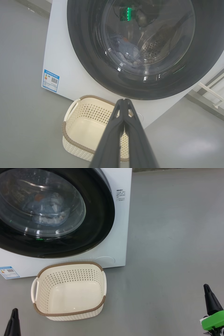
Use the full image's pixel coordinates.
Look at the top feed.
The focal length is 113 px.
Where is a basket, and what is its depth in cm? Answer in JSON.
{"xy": [87, 112], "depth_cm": 56.9}
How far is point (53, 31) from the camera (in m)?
0.391
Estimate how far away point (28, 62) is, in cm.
63.2
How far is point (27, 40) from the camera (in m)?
0.737
